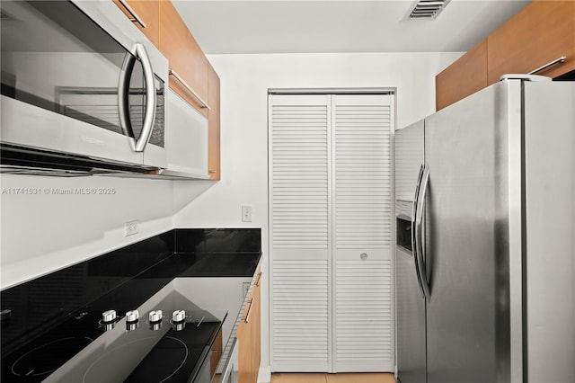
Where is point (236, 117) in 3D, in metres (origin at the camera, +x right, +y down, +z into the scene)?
(-0.36, -0.53, 2.63)

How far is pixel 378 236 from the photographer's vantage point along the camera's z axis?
2.62 metres

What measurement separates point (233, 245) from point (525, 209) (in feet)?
5.97

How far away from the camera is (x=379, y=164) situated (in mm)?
2609

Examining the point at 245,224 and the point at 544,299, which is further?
the point at 245,224

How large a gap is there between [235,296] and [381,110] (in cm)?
171

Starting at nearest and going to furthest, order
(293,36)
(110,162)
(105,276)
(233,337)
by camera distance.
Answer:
1. (110,162)
2. (233,337)
3. (105,276)
4. (293,36)

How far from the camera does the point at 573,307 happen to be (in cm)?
131

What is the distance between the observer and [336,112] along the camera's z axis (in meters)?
2.62

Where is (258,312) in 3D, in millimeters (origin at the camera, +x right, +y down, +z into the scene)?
(-188, 779, 2369)

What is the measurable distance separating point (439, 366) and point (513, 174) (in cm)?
102

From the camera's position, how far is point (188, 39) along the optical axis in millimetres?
1726

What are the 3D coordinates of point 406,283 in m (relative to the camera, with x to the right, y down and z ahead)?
(0.74, 0.57, 2.28)

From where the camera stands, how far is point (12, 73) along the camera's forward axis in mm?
562

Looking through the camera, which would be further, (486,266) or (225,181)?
(225,181)

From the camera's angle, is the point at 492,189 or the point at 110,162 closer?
the point at 110,162

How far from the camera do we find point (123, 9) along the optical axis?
105 cm

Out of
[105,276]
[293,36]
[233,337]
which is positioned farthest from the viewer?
[293,36]

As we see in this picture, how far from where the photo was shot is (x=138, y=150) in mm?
959

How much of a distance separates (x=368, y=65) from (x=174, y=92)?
5.27ft

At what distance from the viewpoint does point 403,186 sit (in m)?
2.32

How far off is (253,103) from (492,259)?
72.2 inches

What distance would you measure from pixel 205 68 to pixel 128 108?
1.25 m
